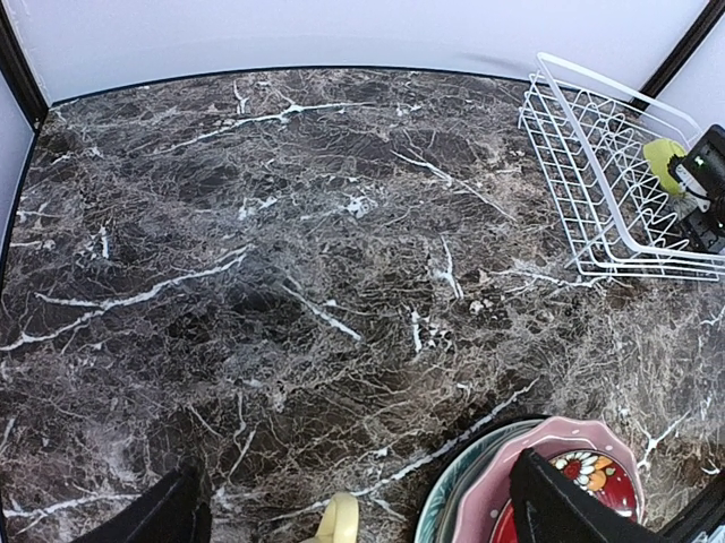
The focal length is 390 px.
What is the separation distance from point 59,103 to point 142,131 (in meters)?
0.183

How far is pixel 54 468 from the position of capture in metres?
0.238

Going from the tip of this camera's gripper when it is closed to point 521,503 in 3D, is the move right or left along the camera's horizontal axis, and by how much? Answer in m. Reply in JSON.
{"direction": "right", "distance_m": 0.041}

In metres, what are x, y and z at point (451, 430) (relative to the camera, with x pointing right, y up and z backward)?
(0.087, -0.139, -0.317)

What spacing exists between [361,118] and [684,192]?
53.3 centimetres

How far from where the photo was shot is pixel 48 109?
0.418 m

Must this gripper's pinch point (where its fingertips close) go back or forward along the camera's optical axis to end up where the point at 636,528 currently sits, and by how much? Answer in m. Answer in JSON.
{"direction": "back", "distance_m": 0.044}

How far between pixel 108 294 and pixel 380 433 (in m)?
0.277

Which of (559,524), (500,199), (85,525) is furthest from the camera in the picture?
(500,199)

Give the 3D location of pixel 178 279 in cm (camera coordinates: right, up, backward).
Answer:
(-16.1, -0.7, -33.5)

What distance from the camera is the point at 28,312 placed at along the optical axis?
0.290 metres

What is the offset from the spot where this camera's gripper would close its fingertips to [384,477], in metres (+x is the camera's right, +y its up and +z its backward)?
(0.024, -0.116, -0.198)

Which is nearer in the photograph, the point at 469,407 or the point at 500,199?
the point at 469,407

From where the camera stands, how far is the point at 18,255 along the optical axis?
311 mm

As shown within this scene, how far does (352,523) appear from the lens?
0.192 meters

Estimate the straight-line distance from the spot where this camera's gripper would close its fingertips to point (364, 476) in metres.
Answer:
0.227

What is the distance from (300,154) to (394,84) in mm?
198

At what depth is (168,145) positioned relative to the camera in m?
0.398

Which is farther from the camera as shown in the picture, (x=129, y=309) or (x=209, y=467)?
(x=129, y=309)

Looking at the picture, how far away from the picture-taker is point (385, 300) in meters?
0.360

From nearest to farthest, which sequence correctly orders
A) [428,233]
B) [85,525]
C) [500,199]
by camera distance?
[85,525], [428,233], [500,199]

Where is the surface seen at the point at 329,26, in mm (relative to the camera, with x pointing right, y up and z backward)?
(-33, 344, -468)

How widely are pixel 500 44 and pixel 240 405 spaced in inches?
25.13

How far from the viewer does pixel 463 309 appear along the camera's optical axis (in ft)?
1.213

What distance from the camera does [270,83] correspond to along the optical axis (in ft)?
1.528

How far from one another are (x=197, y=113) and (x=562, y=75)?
648 millimetres

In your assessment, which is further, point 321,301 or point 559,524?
point 321,301
